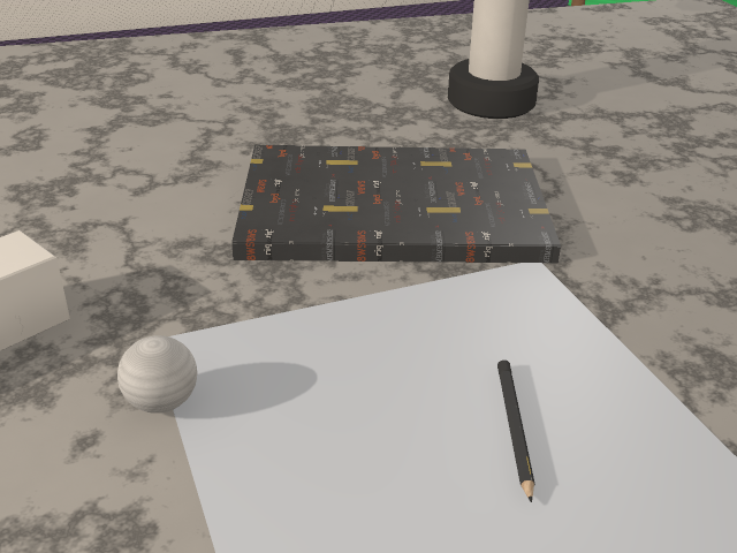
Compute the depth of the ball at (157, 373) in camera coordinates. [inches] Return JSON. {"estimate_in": 19.3}
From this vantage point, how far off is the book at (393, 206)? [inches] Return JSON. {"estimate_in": 27.5}
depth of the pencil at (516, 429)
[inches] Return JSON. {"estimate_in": 19.6}
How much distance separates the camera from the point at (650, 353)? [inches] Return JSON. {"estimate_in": 22.5}
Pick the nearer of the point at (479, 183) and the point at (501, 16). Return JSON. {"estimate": "point at (479, 183)"}
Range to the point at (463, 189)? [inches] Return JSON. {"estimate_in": 28.6}
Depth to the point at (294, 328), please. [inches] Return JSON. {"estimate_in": 23.2}
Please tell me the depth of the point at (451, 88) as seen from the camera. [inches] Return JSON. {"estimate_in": 35.5}
